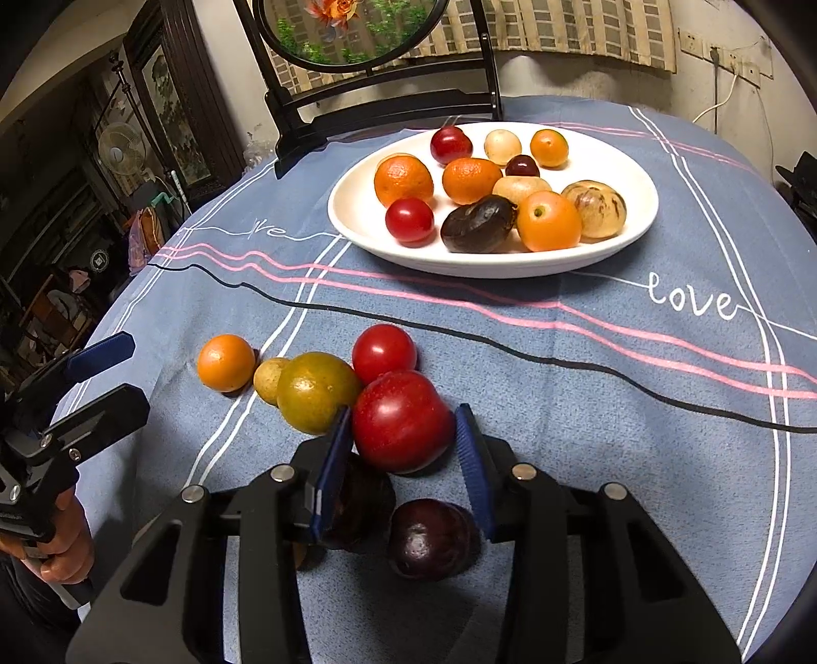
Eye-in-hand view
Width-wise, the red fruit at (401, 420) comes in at 3.6 cm.
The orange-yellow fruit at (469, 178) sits 19.5 cm from the camera.
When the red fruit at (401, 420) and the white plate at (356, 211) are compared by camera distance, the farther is the white plate.
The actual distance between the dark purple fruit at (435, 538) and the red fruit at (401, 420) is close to 4.2 cm.
